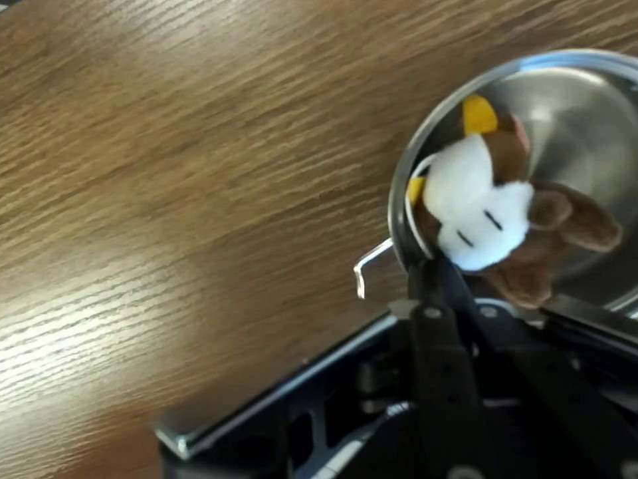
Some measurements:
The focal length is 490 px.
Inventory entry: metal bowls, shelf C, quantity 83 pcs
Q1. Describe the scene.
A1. A brown and white plush toy with yellow parts lies in a shiny round metal container on a brown wood-grain surface. Black gripper parts reach in from the bottom of the view, close to the toy. Bright light reflects off the surface on the left.

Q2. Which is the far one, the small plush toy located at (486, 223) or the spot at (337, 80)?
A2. The more distant is the spot at (337, 80).

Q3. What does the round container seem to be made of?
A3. It seems to be made of shiny metal, possibly stainless steel.

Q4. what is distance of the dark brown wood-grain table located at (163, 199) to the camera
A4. Approximately 20.2 centimeters.

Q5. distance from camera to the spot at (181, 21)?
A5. Roughly 17.5 centimeters.

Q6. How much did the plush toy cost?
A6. Can't tell from the photo.

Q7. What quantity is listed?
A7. The listed quantity is 83 pcs.

